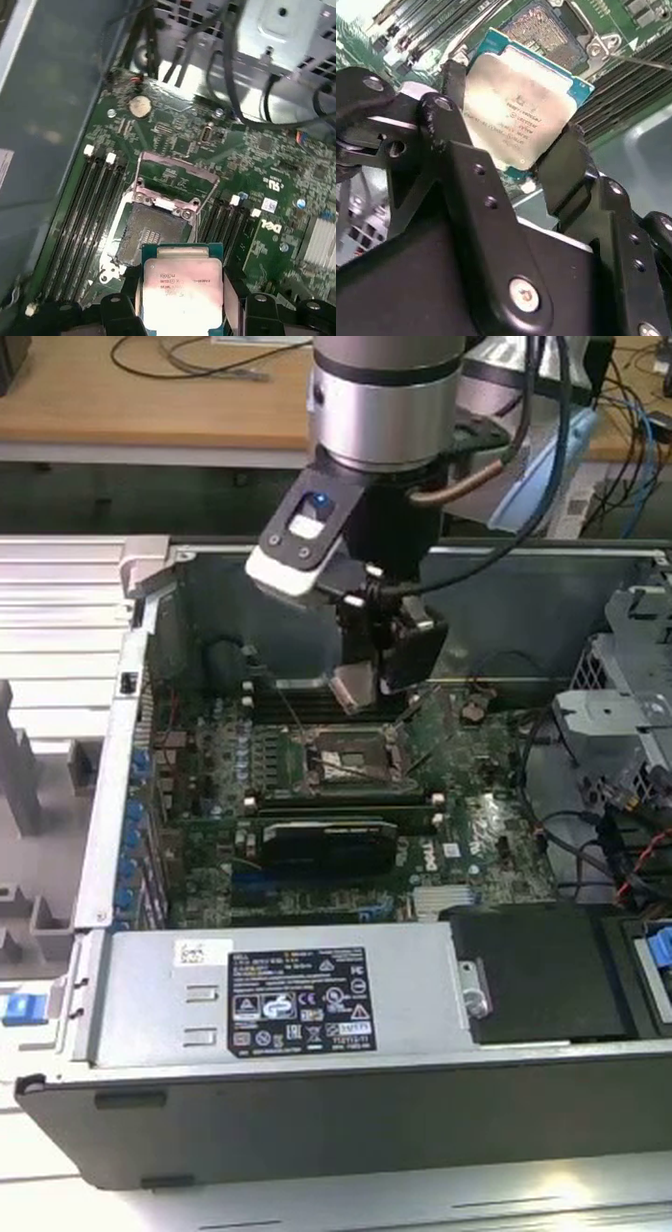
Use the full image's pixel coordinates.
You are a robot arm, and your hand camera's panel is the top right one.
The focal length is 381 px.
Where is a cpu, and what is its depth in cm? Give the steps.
Pixel: (525, 100)
Edges: (465, 76), (561, 131)
Span in the image = sqrt((561 - 465)^2 + (131 - 76)^2) = 111 px
Physical span: about 4.3 cm
Distance from the camera = focal length * physical span / span in the image = 381 * 4.3 / 111 = 14.8 cm
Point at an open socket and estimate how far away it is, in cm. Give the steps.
Pixel: (547, 31)
Edges: (518, 12), (578, 66)
Span in the image = sqrt((578 - 518)^2 + (66 - 12)^2) = 81 px
Physical span: about 5.3 cm
Distance from the camera = focal length * physical span / span in the image = 381 * 5.3 / 81 = 24.9 cm
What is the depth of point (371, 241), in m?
0.33
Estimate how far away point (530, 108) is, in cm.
14.2
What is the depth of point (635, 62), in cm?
24.7
